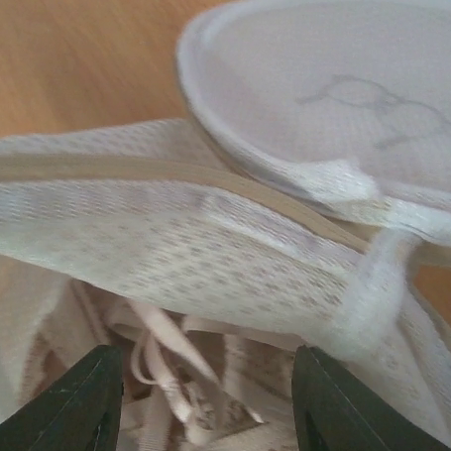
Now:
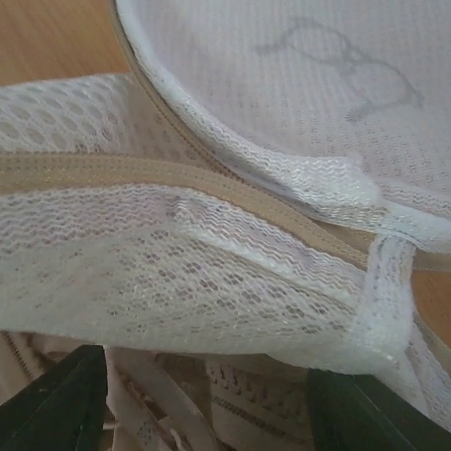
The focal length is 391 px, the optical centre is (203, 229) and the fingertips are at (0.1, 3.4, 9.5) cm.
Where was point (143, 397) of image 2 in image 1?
[175, 364]
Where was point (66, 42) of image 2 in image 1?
[136, 95]
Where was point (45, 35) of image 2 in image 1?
[119, 91]
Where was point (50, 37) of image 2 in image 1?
[123, 92]
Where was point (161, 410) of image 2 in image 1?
[187, 375]
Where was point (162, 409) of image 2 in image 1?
[188, 374]
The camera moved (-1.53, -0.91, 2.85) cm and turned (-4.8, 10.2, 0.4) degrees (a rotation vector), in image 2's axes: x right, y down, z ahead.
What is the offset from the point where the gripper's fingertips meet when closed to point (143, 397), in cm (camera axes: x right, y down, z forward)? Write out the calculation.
Same point in image 1: (175, 364)
Lens distortion: small
Corrected for the turn = (175, 364) rotated by (4.8, -10.2, -0.4) degrees = (106, 332)
Disparity in y = 332 - 397 = -65 px
Pixels from centre = 332 - 229 = 103 px
Depth = (focal length × move down - pixels from centre × move ahead) / disparity = (391 × (-0.91) - 103 × 2.85) / (-65) = (-355.81 - 293.55) / (-65) = -649.36 / (-65) = 10.0 cm
Right of the camera = (x - centre x) × depth / focal length = (143 - 203) × 10.0 / 391 = -1.5 cm
Down from the camera = (y - centre y) × depth / focal length = (397 - 229) × 10.0 / 391 = 4.3 cm
From the fingertips = (right, down, depth) - fingertips = (-1.5, 4.3, 10.0) - (0.1, 3.4, 9.5) = (-1.6, 0.9, 0.5) cm
Is that point where the fingertips would close? maybe
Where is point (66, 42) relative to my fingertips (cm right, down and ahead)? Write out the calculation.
Same point in image 1: (136, 95)
Lens distortion: small, but there's too little parallax to triangulate reliably
Depth by eye ≈ 17.7 cm
Right of the camera = (x - centre x) × depth / focal length = (66 - 203) × 17.7 / 391 = -6.2 cm
Down from the camera = (y - centre y) × depth / focal length = (42 - 229) × 17.7 / 391 = -8.5 cm
From the fingertips = (right, down, depth) - fingertips = (-6.2, -8.5, 17.7) - (0.1, 3.4, 9.5) = (-6.3, -11.9, 8.2) cm
Is that point where the fingertips would close? no
